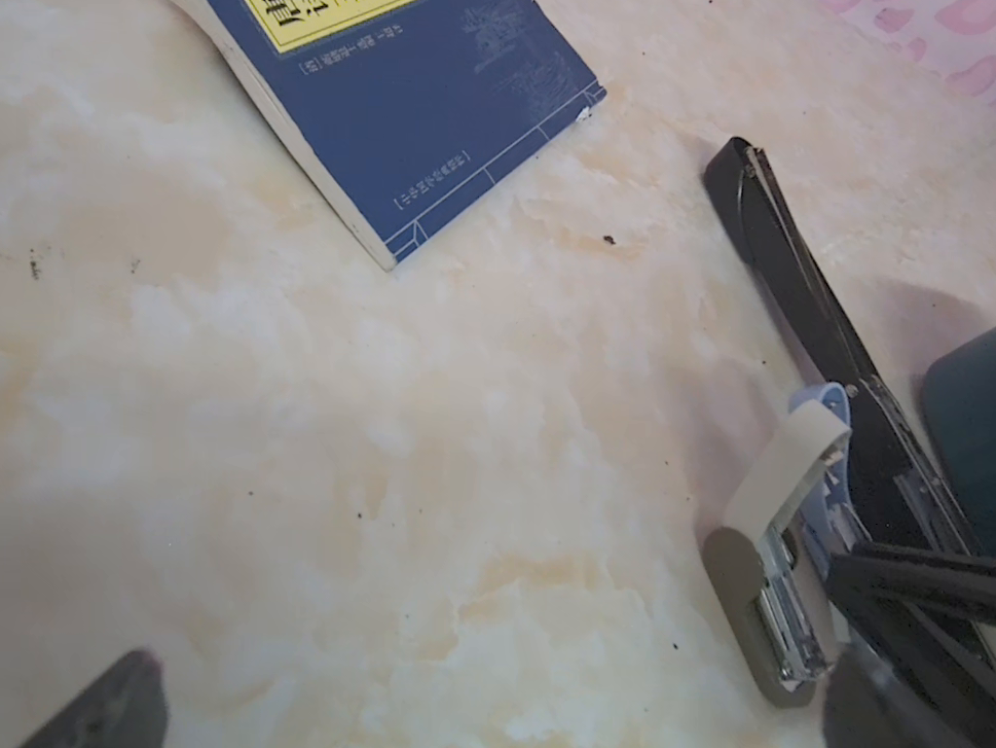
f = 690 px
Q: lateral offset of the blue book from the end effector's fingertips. Left 0.037 metres.
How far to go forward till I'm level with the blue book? 0.252 metres.
